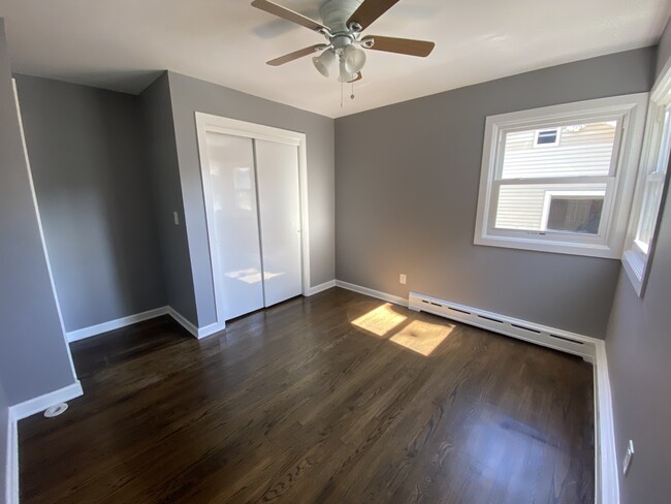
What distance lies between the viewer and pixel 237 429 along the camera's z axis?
164 cm

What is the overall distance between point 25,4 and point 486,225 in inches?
135

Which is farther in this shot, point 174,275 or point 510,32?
point 174,275

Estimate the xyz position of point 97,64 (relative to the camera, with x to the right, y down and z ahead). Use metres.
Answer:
(-1.80, -1.42, 2.05)

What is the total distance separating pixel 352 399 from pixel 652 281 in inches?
67.7

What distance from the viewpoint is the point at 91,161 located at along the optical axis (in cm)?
256

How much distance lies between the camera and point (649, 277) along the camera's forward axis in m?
1.29

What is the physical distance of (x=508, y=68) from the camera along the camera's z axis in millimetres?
2188

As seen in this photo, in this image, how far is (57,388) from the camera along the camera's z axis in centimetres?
184

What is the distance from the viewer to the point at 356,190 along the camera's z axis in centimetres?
356

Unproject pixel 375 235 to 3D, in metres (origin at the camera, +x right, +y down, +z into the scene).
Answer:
(0.51, -0.21, 3.49)

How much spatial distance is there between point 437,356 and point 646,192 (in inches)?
72.7

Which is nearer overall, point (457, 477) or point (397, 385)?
point (457, 477)

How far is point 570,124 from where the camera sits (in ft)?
6.98

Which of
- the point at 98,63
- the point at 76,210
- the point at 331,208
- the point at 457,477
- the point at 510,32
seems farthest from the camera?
the point at 331,208

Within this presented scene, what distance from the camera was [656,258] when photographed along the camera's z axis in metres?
1.22

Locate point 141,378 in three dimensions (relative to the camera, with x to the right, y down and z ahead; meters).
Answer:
(-1.49, 0.98, 2.09)

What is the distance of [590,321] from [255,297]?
126 inches

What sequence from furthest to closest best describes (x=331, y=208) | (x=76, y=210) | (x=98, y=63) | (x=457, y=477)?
1. (x=331, y=208)
2. (x=76, y=210)
3. (x=98, y=63)
4. (x=457, y=477)

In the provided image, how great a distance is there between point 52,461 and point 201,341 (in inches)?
47.3

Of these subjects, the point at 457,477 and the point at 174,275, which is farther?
the point at 174,275

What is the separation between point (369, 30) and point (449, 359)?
98.3 inches

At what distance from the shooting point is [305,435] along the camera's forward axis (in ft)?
5.24
